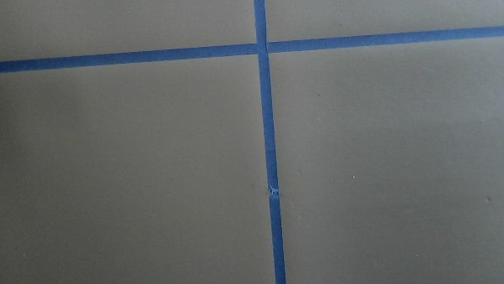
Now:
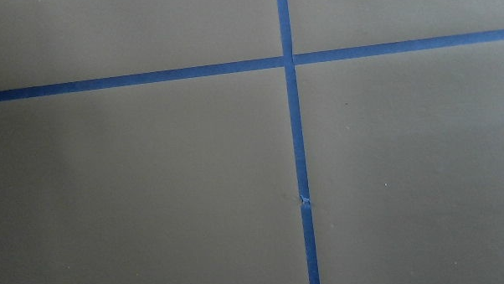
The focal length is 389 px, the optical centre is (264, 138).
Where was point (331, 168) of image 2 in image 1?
[300, 159]
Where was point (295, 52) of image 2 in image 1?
[269, 40]
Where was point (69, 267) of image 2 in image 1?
[25, 255]
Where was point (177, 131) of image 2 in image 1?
[144, 116]
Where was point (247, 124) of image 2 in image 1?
[217, 111]
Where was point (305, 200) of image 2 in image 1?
[273, 191]
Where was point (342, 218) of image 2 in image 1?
[310, 209]
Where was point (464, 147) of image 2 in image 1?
[431, 143]
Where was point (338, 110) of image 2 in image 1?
[310, 100]
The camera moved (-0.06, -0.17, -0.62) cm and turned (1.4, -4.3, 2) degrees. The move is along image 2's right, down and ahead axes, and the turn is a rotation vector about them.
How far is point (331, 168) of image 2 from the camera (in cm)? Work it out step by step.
Match in image 1: (300, 159)
Lens distortion: small
Corrected for the turn = (300, 159) rotated by (-1.4, 4.3, -2) degrees = (331, 167)
Parallax in y = 167 − 168 = -1 px, too small to triangulate
Estimated depth ≈ 36.1 cm
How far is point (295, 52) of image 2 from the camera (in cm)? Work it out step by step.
Match in image 1: (269, 40)
Lens distortion: small
Corrected for the turn = (269, 40) rotated by (-1.4, 4.3, -2) degrees = (295, 49)
Parallax in y = 49 − 52 = -3 px, too small to triangulate
Estimated depth ≈ 35.7 cm
